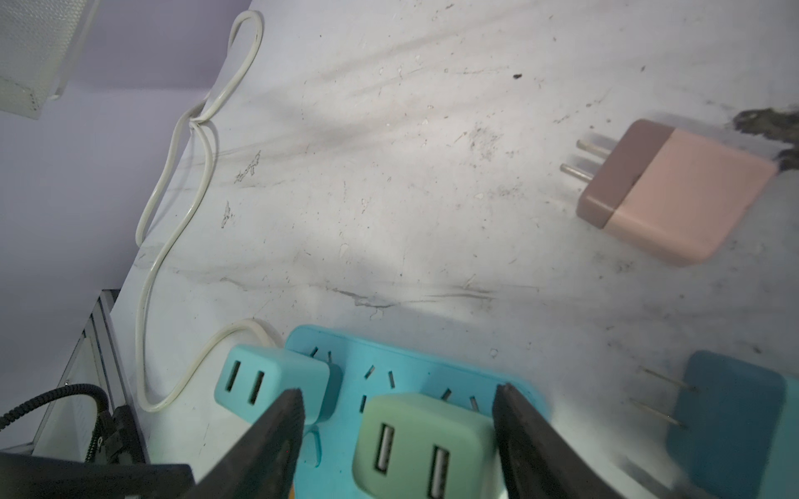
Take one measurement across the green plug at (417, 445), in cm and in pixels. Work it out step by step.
Physical size ≈ 4.3 cm
Opposite edges: (356, 445), (495, 445)
Apparent size = 495 - 356 = 139 px
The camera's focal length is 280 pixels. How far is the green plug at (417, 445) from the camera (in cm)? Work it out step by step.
Depth = focal length · physical size / apparent size = 280 · 4.3 / 139 = 8.7 cm
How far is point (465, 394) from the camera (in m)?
0.122
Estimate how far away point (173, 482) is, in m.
0.128
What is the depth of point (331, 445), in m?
0.142
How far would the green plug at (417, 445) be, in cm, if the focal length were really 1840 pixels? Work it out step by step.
Depth = focal length · physical size / apparent size = 1840 · 4.3 / 139 = 56.9 cm
